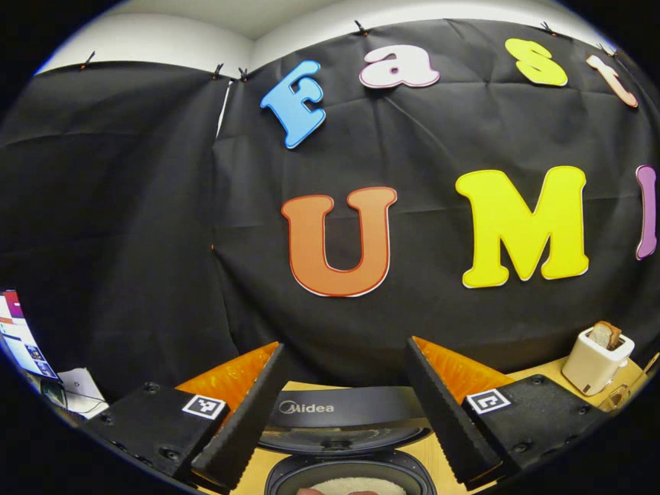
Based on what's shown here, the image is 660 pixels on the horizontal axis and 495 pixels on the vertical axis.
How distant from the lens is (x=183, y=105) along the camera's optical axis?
0.621 meters

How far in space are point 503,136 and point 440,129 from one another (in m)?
0.153

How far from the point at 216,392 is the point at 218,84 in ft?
3.651

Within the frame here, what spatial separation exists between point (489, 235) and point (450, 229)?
0.300 ft

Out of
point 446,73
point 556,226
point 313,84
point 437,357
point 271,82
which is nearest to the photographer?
point 437,357

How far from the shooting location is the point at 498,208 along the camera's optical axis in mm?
424

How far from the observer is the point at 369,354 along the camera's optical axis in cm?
57.5

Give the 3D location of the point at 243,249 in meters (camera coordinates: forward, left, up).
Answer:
(0.702, 0.262, -0.009)

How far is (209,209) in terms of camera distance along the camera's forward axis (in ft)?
2.421

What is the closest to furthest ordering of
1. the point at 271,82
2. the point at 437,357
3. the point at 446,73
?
the point at 437,357
the point at 446,73
the point at 271,82

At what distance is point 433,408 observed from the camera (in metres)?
0.080

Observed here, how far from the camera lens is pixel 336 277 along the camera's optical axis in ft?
1.971

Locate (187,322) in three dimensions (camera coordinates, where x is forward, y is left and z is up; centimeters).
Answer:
(65.6, 46.4, -27.6)

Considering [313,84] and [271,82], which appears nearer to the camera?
[313,84]

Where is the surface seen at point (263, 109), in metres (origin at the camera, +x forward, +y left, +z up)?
(0.691, 0.241, 0.538)

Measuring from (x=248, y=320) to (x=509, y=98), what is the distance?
104.7 cm

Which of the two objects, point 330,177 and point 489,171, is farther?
point 330,177

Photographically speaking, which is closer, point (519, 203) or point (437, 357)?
point (437, 357)

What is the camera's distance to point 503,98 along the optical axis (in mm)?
360

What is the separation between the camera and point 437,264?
1.668 ft

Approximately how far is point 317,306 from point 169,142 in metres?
0.771

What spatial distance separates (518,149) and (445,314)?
467 mm

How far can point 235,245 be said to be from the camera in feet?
2.333
